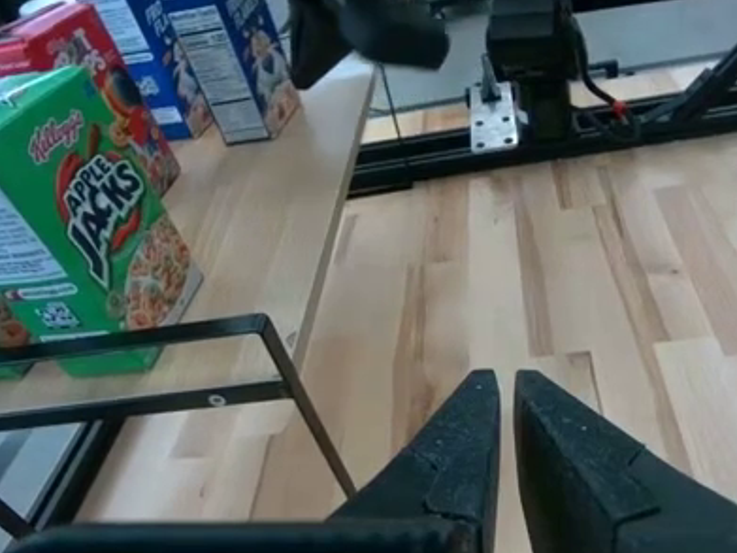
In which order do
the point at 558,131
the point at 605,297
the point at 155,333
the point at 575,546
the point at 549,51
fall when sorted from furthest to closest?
1. the point at 558,131
2. the point at 549,51
3. the point at 605,297
4. the point at 155,333
5. the point at 575,546

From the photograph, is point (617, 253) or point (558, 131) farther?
point (558, 131)

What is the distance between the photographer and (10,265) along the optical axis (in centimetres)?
26.4

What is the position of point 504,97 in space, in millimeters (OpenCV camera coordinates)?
(165, -217, 728)

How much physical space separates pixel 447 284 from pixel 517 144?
20.5 cm

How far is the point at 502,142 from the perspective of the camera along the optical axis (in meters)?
0.645

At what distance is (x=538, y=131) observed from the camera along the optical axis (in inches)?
24.68

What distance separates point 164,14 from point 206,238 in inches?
8.26

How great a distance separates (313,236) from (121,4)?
245mm

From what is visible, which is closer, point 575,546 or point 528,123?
point 575,546

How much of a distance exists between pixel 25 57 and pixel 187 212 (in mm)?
119

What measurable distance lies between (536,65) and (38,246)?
1.529ft

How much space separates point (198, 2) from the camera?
451mm

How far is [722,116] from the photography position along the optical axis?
58.3 cm

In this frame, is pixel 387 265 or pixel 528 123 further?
pixel 528 123

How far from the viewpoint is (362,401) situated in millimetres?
446

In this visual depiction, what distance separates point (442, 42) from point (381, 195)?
0.319 m

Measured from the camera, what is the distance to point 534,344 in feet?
1.448

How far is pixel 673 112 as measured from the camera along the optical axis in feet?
1.929

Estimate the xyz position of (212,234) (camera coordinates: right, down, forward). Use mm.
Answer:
(-93, -25, 387)

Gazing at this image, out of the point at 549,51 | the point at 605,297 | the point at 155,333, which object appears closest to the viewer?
the point at 155,333

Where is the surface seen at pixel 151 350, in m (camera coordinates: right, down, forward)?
(-0.100, 0.035, 0.300)

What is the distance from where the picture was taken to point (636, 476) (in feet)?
0.208
